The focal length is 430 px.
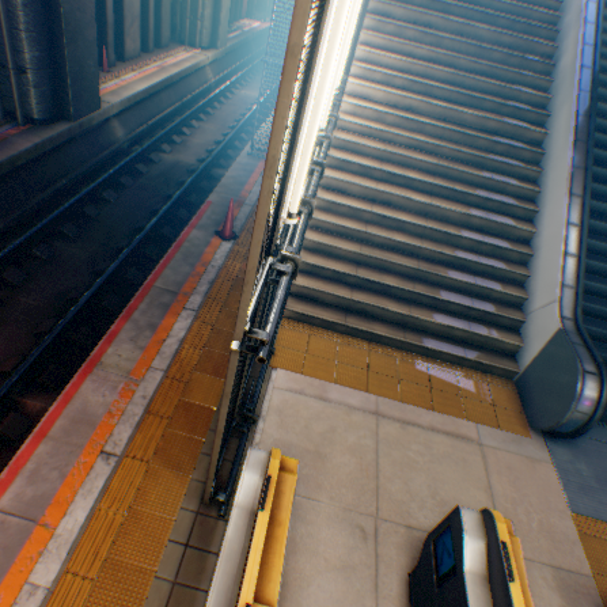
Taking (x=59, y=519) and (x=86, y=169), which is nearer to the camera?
(x=59, y=519)

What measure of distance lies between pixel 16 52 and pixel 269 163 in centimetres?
1153

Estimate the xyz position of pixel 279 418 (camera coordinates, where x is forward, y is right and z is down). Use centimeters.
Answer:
(572, -35, 154)

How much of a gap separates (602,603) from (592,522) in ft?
3.35

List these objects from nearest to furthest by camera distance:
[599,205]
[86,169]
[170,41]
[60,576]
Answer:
[60,576], [599,205], [86,169], [170,41]

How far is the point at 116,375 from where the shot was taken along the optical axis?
18.5 ft

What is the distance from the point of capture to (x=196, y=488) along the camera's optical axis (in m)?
4.74

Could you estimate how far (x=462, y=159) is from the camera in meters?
8.63

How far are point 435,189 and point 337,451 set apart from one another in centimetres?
523

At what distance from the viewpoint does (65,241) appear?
959 centimetres

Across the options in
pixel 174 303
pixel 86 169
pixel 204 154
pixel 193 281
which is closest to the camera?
pixel 174 303

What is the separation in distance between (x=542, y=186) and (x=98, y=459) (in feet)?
28.2

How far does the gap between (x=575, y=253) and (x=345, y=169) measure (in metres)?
4.07

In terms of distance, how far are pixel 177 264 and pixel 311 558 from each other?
5372 millimetres

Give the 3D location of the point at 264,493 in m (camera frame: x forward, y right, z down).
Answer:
(3.39, -0.32, 1.51)

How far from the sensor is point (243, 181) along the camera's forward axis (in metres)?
11.3

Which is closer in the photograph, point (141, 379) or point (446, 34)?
point (141, 379)

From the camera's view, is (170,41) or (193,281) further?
(170,41)

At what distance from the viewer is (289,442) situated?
549 cm

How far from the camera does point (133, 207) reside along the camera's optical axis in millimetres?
11394

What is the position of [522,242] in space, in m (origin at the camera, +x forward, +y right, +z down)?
(8.29, 3.96, -1.10)

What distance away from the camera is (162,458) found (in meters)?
4.90

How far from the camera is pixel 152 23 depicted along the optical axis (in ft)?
61.5
